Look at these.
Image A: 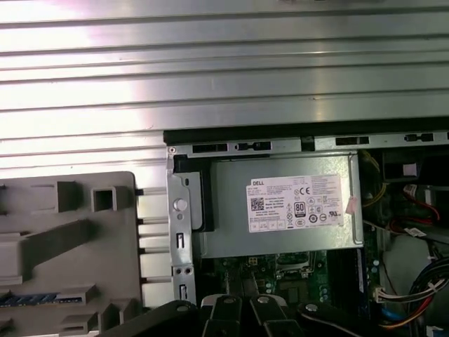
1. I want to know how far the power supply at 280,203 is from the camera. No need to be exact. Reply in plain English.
It's about 224 mm away.
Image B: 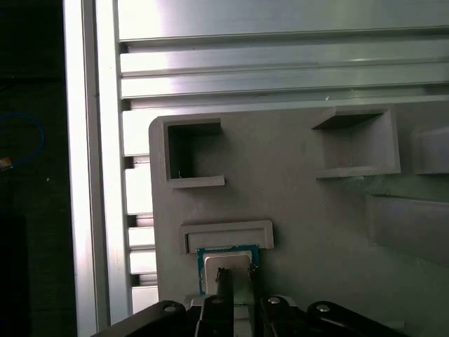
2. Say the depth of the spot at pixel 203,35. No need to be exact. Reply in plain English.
193 mm or so.
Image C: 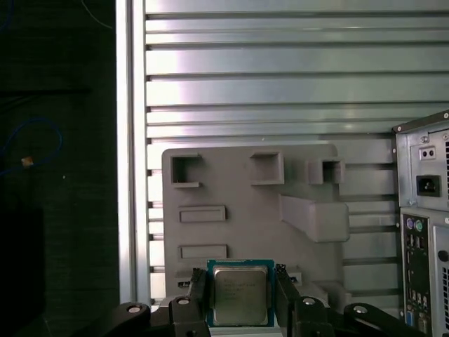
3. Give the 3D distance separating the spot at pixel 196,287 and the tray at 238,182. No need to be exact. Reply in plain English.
218 mm or so.
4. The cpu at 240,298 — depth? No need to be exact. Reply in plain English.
147 mm or so.
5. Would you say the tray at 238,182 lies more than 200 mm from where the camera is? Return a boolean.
true
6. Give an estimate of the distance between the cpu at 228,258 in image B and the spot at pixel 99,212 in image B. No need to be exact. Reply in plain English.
About 94 mm apart.
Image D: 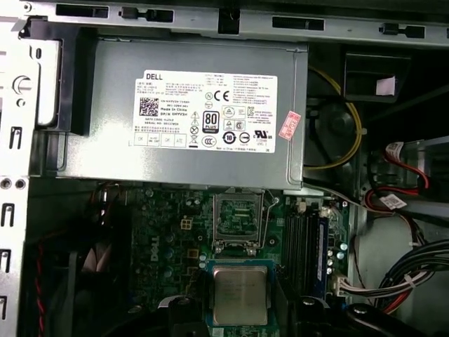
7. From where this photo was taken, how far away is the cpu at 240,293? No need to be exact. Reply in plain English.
I'd say 149 mm.
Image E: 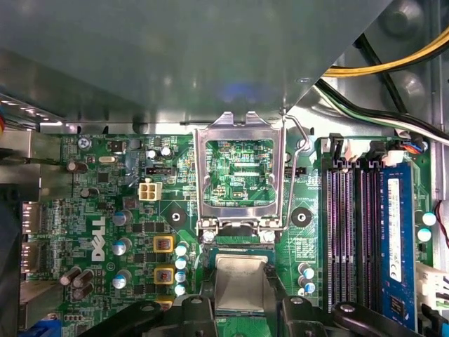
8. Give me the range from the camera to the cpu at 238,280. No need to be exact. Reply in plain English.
The camera is 159 mm from the cpu at 238,280.
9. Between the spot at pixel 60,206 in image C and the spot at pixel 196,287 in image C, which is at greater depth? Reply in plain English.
The farther one is the spot at pixel 60,206 in image C.
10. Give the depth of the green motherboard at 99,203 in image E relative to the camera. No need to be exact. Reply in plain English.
It's 166 mm away.
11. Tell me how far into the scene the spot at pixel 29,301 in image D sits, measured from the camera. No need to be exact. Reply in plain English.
The camera is 139 mm from the spot at pixel 29,301 in image D.
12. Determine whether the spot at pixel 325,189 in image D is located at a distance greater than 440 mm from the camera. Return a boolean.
false
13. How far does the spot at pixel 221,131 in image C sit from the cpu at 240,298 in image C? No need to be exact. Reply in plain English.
I get 236 mm.
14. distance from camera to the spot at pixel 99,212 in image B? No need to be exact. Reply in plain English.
190 mm from the camera.
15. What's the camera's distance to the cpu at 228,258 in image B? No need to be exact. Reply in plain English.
168 mm from the camera.
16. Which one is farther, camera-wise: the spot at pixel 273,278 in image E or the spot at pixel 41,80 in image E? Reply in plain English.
I think the spot at pixel 273,278 in image E.
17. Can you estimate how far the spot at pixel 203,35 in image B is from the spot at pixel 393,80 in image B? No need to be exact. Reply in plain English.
Around 138 mm.
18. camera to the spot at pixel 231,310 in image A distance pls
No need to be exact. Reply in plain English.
That's 102 mm.
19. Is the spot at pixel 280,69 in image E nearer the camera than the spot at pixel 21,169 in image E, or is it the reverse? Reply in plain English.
That would be the spot at pixel 280,69 in image E.
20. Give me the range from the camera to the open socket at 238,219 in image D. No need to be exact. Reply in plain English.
It's roughly 292 mm from the lens.
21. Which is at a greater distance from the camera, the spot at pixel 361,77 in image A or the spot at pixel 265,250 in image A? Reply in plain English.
It's the spot at pixel 361,77 in image A.
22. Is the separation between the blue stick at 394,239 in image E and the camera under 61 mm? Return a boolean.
false
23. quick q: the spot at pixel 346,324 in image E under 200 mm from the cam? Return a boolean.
true
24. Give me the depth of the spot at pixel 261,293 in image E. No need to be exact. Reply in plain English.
The spot at pixel 261,293 in image E sits about 154 mm away.
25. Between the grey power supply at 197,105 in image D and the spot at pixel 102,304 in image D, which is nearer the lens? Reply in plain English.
The grey power supply at 197,105 in image D is the nearer one.
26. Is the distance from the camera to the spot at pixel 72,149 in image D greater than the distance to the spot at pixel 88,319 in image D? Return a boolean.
false
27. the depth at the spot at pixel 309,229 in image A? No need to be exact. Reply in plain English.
About 224 mm from the camera.
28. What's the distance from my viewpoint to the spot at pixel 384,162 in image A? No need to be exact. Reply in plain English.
230 mm or so.
